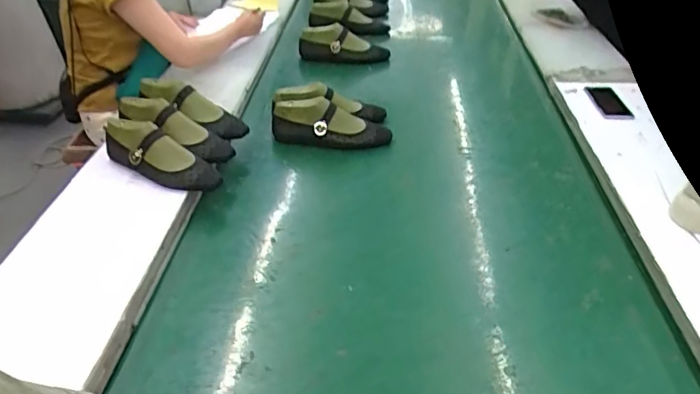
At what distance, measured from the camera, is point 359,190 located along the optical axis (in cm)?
106.9

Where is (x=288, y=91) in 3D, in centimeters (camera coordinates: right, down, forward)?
(-16.3, -27.8, 133.5)

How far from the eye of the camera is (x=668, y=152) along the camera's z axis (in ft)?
3.557

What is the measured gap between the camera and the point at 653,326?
0.798 meters

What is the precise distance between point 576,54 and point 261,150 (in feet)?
3.166

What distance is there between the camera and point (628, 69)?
1.395 meters

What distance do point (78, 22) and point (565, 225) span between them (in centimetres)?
151.7

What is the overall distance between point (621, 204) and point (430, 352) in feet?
1.727

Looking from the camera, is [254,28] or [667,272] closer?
[667,272]

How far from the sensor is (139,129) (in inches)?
41.52

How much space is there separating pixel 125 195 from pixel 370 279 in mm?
570

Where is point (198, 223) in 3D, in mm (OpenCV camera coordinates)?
(-310, 55, 1039)

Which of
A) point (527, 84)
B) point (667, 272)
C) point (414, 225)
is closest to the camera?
point (667, 272)

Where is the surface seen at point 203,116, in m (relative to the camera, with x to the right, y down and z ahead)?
(-0.351, -0.192, 1.214)

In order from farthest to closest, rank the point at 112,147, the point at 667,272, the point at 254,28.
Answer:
the point at 254,28
the point at 112,147
the point at 667,272

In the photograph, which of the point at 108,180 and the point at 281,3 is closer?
the point at 108,180

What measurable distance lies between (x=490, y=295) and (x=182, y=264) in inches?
21.84

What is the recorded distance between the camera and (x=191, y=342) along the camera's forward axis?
0.791 meters

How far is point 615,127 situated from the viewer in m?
1.195

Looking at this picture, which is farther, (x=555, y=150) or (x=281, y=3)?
(x=281, y=3)

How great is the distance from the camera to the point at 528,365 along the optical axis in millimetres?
763

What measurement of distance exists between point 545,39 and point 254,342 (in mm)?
1381

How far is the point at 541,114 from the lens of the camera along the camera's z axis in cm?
132.3
